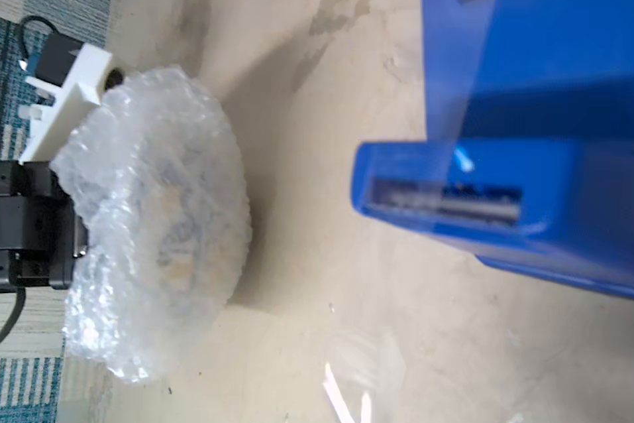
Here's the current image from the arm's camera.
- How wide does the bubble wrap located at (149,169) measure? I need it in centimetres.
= 6.5
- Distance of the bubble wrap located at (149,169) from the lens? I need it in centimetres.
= 16.9
